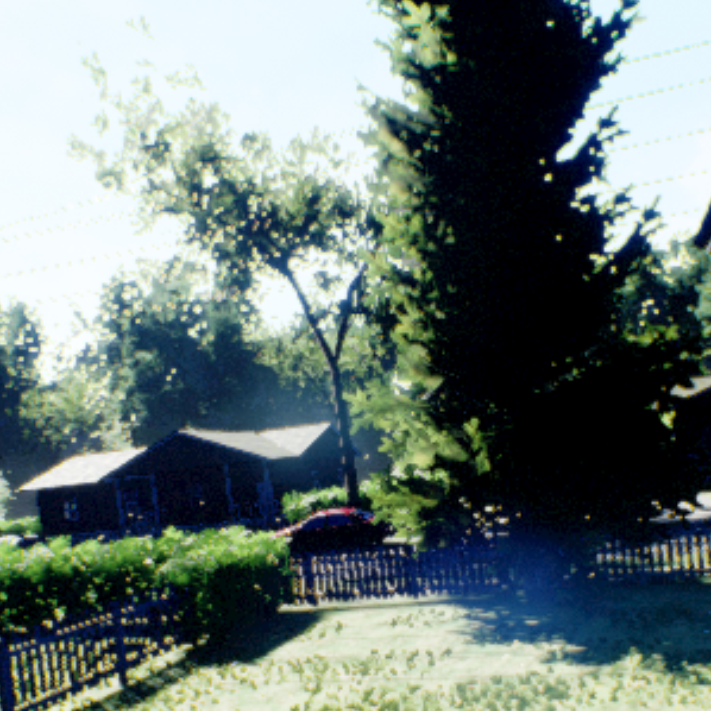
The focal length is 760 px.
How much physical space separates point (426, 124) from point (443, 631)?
9446 mm

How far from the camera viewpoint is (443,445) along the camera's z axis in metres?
13.2

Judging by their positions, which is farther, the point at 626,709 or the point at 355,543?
the point at 355,543

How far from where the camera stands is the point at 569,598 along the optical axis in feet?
48.5

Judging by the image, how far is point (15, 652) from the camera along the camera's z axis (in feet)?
32.9

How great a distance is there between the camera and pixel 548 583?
14769 mm

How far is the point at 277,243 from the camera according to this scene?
39.9 metres

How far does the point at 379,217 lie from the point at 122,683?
971 cm

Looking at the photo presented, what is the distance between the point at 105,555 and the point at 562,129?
44.4 ft

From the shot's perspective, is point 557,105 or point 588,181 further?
point 588,181

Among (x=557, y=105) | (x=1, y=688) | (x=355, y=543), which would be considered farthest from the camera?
(x=355, y=543)

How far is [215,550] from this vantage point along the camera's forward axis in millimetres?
14645

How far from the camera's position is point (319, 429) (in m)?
52.7

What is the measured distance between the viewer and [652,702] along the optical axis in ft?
26.5

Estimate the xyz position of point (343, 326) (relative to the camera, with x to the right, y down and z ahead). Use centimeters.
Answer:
(-48, -105, 3781)

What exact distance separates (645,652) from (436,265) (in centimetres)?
845

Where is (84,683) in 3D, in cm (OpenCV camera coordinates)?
(-415, 504, 1109)

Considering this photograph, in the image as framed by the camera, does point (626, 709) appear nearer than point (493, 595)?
Yes

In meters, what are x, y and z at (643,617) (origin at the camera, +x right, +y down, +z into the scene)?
(4.95, 4.48, 12.19)

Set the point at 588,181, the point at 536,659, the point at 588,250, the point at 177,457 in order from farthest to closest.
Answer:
the point at 177,457 → the point at 588,181 → the point at 588,250 → the point at 536,659

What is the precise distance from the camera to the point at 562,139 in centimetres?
1537

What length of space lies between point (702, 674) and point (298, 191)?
29339 millimetres

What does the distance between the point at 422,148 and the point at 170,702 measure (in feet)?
35.1
